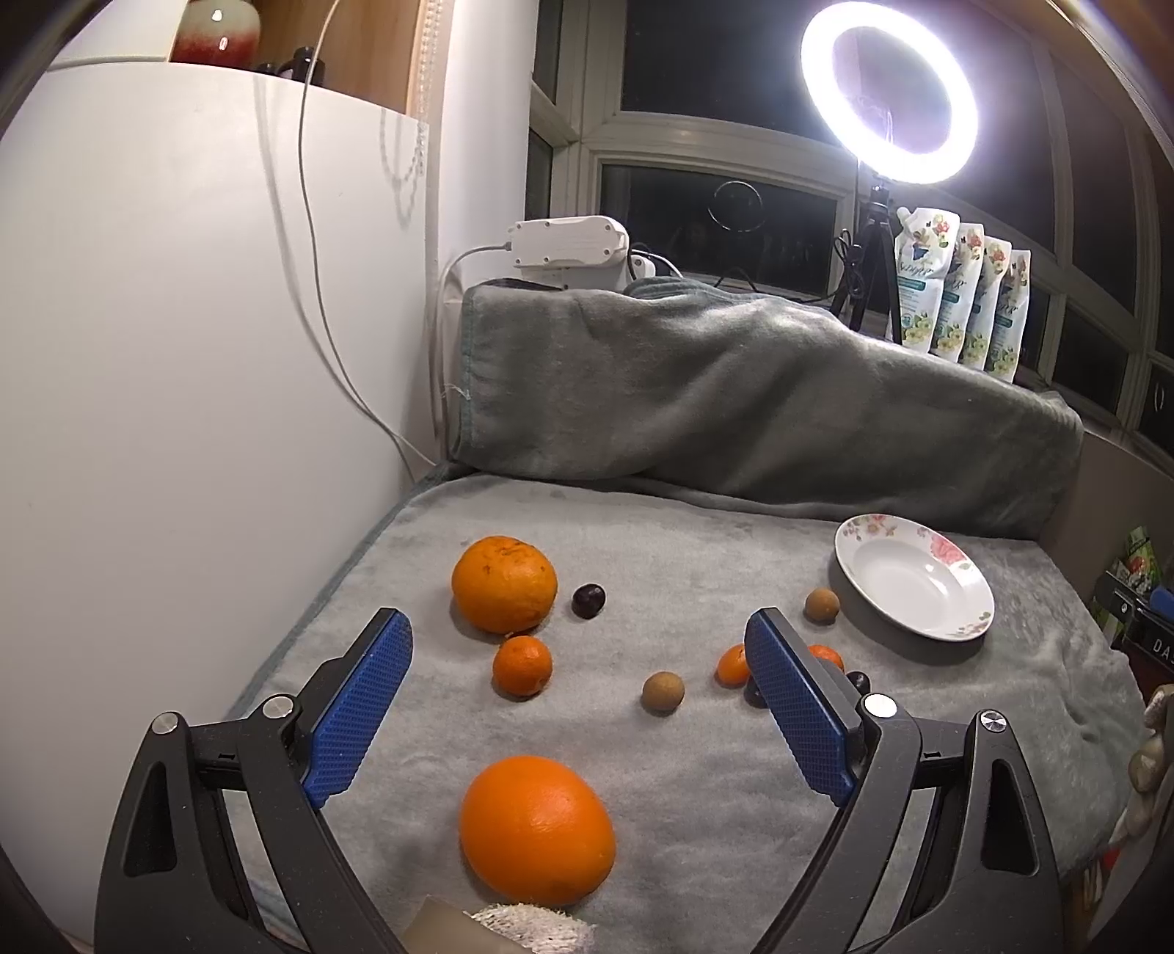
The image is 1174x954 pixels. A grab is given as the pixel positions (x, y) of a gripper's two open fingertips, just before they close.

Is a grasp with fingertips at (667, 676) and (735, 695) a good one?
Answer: No

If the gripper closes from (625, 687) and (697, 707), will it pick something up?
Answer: Yes

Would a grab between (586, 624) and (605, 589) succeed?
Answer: Yes

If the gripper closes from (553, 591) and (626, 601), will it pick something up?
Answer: No

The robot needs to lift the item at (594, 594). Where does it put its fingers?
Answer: [[586, 633], [588, 576]]

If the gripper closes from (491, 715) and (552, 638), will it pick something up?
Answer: Yes

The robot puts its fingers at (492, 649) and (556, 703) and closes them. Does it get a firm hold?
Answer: Yes

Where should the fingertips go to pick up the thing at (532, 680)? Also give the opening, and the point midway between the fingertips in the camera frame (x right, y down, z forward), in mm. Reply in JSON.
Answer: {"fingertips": [[476, 676], [568, 671]], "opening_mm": 57, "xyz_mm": [-34, 114, 257]}

